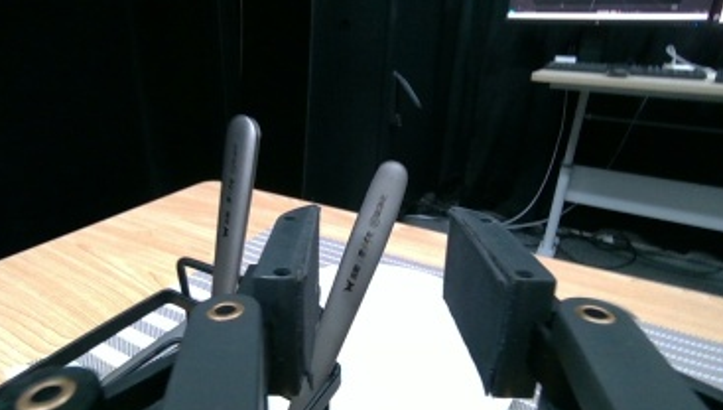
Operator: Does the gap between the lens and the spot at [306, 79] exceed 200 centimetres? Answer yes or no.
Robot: No
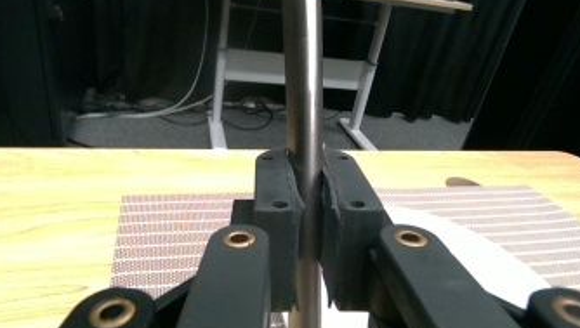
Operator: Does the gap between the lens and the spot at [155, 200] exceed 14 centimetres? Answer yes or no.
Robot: Yes
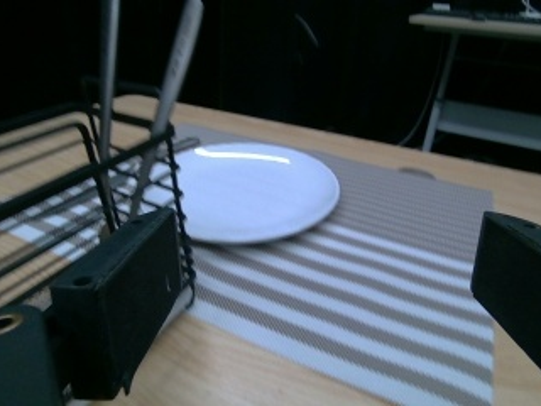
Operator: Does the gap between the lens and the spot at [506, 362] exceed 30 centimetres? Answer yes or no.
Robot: No
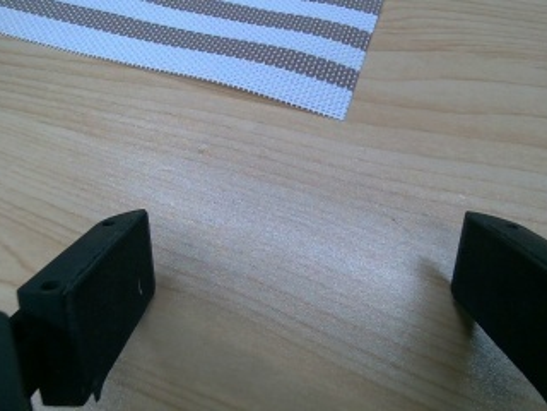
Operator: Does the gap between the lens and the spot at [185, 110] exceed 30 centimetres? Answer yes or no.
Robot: No
